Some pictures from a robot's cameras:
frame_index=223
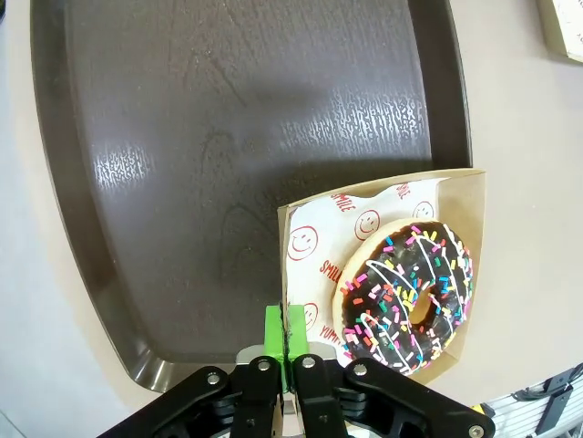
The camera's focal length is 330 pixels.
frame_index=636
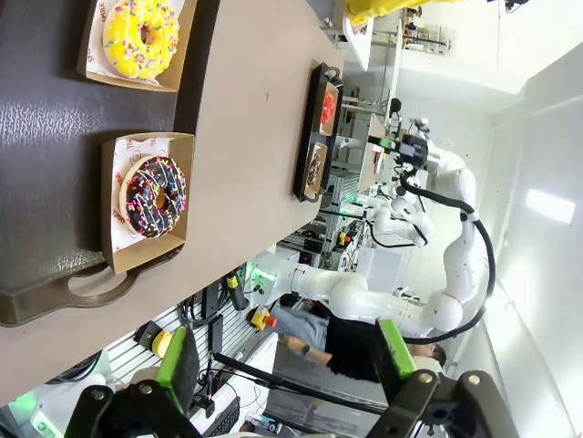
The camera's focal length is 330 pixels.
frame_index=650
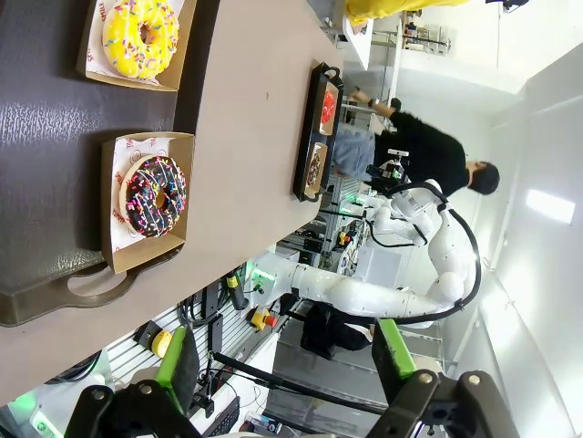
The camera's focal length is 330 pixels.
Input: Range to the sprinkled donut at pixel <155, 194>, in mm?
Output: 342
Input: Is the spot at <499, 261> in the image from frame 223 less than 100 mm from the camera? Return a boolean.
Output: false
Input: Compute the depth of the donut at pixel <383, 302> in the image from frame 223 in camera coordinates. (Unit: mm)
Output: 163
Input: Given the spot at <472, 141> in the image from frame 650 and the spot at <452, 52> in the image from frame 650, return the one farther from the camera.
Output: spot at <472, 141> in the image from frame 650
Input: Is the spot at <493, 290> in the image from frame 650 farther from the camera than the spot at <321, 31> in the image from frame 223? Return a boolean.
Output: true
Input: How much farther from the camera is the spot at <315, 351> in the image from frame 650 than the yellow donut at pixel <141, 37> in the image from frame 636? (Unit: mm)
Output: 3497
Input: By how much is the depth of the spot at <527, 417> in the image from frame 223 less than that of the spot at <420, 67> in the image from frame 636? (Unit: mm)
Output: 3342
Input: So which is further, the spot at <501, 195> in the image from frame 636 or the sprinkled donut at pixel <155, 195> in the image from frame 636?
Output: spot at <501, 195> in the image from frame 636
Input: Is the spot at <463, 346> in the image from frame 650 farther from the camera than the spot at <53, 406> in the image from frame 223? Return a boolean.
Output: true
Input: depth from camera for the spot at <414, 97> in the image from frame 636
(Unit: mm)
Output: 4487
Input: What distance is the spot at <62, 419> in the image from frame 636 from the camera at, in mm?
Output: 374
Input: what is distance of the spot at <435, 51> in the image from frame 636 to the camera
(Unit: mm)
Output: 3960
